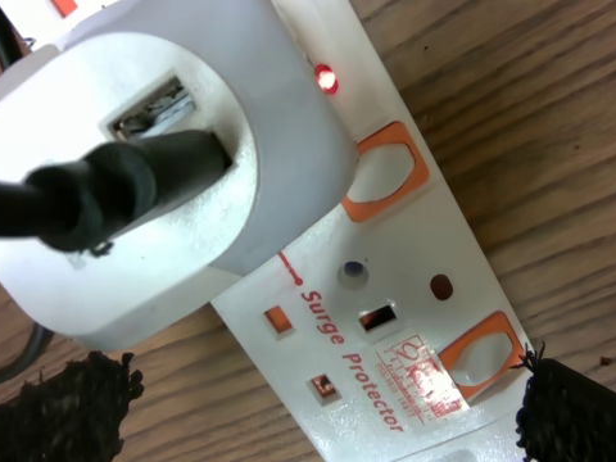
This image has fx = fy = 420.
Q1. Tell me whether the socket at (385, 320) is left or right of the end effector.
A1. Right

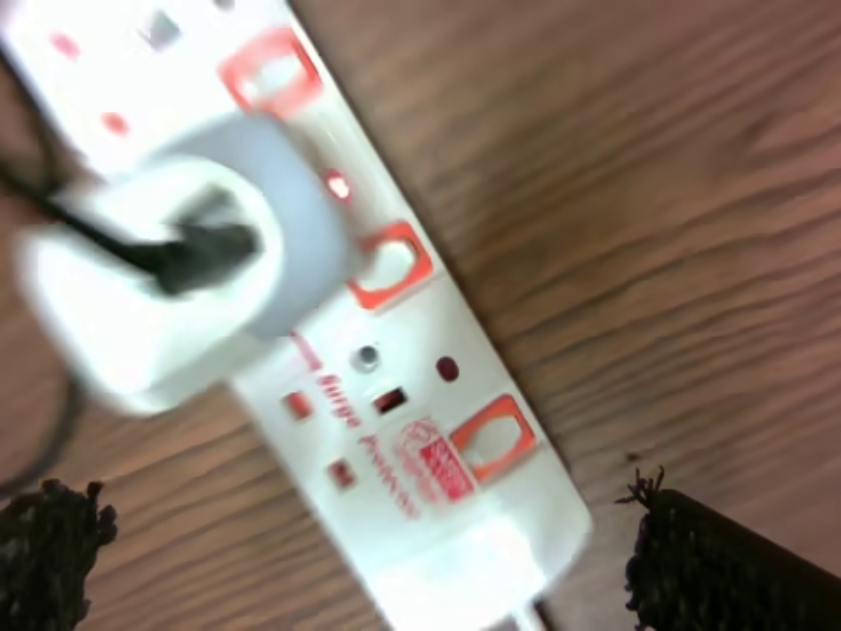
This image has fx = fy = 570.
Q2. Tell me whether the white strip at (410, 437) is left or right of the end effector.
A2. Right

